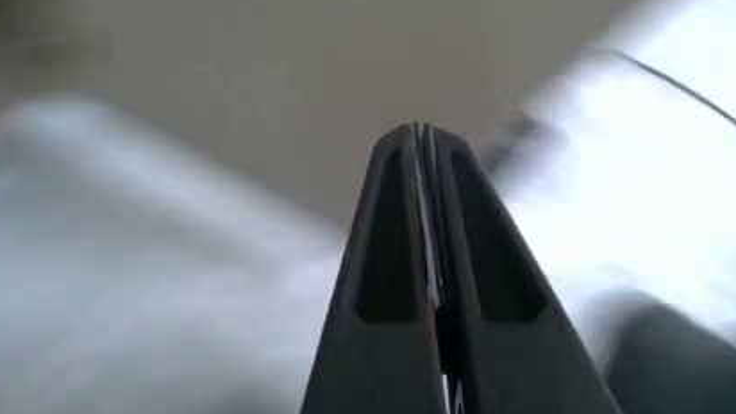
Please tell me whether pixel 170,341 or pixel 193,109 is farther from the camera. Pixel 170,341.
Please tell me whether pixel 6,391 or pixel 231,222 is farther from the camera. Pixel 231,222.
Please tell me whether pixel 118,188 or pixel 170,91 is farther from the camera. Pixel 118,188.
